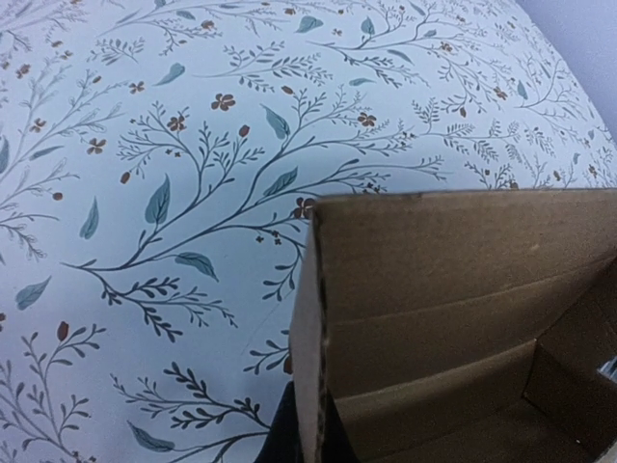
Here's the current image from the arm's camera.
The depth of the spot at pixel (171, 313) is 17 cm.
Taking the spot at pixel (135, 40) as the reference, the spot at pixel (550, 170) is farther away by 5 cm.
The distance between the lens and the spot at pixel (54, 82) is 19 cm.
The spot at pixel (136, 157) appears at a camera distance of 19 cm.
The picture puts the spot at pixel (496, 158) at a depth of 25 cm.
